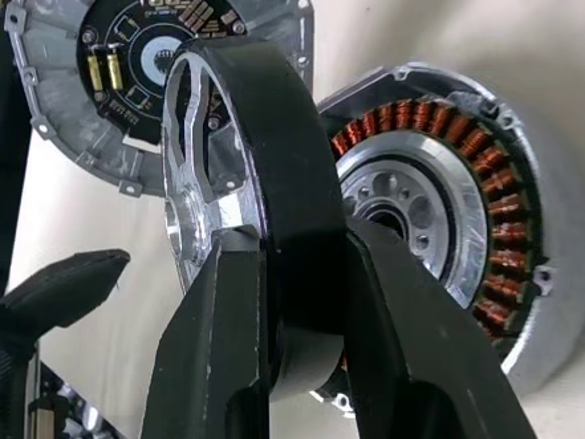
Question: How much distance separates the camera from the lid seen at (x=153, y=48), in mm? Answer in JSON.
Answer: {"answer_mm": 139}

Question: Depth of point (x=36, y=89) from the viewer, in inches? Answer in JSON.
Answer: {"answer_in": 5.3}

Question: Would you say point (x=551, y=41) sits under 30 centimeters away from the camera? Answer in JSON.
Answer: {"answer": true}

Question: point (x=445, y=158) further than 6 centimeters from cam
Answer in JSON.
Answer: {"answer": true}

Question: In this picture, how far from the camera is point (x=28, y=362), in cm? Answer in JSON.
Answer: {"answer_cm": 18.6}

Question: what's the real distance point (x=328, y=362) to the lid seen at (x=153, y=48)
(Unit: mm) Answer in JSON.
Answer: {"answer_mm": 97}

